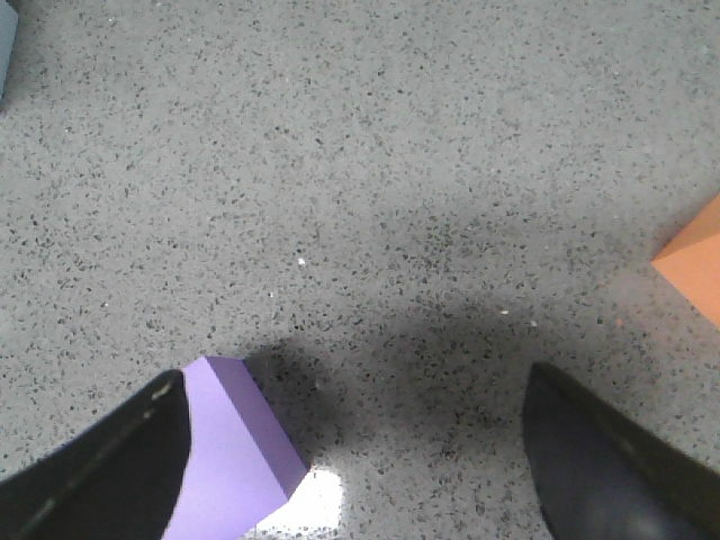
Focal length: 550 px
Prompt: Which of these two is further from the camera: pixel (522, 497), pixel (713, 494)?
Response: pixel (522, 497)

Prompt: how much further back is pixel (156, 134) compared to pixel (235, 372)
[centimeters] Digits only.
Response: 5.3

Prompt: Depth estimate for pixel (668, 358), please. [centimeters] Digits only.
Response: 25.6

